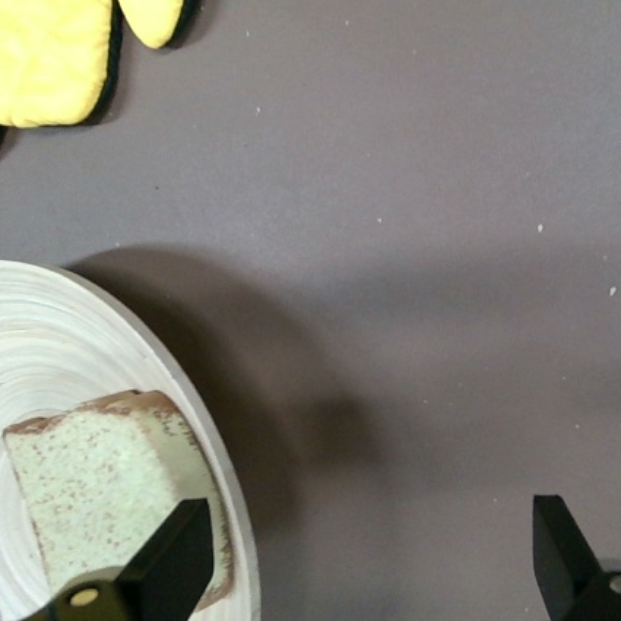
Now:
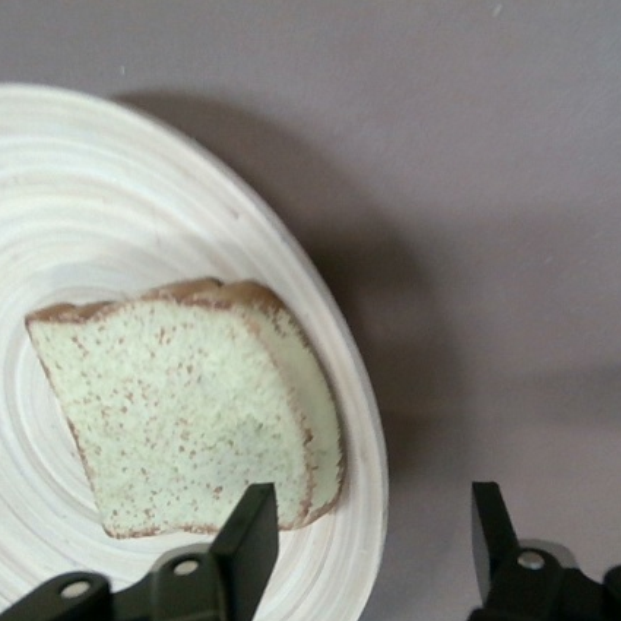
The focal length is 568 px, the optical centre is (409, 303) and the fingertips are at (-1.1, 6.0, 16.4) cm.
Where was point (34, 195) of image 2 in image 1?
[13, 336]
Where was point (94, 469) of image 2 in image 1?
[50, 564]
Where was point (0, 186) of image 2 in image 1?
out of view
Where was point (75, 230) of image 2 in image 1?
[41, 363]
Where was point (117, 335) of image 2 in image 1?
[62, 442]
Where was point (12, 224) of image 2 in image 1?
out of view
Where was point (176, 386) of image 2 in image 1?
[102, 484]
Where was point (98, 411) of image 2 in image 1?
[52, 509]
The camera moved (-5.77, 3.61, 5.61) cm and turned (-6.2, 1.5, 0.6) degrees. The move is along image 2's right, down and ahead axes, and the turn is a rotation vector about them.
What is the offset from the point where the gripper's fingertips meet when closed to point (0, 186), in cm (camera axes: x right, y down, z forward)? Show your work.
In image 1: out of view, so can't triangulate
Estimated depth ≈ 23.8 cm
Right of the camera ≈ -17.4 cm
Down from the camera ≈ -5.0 cm
Offset = (right, down, depth) - fingertips = (-17.4, -5.0, 23.8) - (-1.1, 6.0, 16.4) = (-16.3, -11.0, 7.4) cm
Would closing now pinch that exact spot? no
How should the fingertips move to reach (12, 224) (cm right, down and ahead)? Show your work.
In image 1: out of view, so can't triangulate
Estimated depth ≈ 24.8 cm
Right of the camera ≈ -17.6 cm
Down from the camera ≈ -3.5 cm
Offset = (right, down, depth) - fingertips = (-17.6, -3.5, 24.8) - (-1.1, 6.0, 16.4) = (-16.5, -9.5, 8.4) cm
Would closing now pinch that exact spot? no
